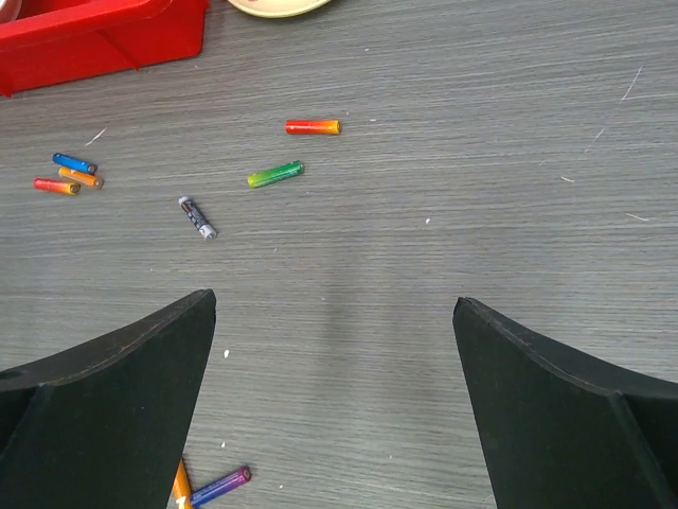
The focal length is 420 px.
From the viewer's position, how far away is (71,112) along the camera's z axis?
389mm

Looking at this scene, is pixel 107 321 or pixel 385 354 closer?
pixel 385 354

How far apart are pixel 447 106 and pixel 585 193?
112 millimetres

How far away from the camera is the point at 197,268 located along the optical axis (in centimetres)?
32.1

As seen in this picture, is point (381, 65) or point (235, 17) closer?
point (381, 65)

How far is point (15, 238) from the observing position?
0.37 metres

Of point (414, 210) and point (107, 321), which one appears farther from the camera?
point (107, 321)

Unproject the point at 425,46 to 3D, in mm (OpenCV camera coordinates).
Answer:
(66, -161, 320)

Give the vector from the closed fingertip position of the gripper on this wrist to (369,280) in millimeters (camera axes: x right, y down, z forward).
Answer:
(23, 0, 140)

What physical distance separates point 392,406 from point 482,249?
0.389 ft

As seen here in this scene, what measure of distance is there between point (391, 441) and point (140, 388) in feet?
0.67

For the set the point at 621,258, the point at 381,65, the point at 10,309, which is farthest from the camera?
the point at 10,309

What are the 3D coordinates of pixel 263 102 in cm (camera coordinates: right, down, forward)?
(-6.4, -12.6, 34.2)

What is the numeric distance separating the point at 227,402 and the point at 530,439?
24.4cm

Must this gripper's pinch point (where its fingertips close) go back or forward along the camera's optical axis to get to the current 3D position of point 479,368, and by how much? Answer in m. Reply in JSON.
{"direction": "back", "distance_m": 0.027}

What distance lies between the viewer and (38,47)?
0.34 m

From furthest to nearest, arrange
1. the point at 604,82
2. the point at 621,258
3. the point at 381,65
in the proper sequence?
the point at 381,65
the point at 604,82
the point at 621,258

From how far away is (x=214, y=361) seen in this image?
0.988ft

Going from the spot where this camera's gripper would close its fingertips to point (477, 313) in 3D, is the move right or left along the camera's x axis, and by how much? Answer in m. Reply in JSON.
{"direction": "right", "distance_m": 0.044}

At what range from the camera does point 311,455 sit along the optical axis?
272mm

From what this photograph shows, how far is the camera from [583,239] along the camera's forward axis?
0.26 meters

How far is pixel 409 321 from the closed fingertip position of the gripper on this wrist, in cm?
13.9

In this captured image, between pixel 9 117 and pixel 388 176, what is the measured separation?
0.39 metres

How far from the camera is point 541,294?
0.26 m

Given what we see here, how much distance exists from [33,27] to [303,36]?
0.21 meters

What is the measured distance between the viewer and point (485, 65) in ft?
1.00

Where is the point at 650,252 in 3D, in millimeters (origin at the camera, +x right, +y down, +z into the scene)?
(192, -1, 253)
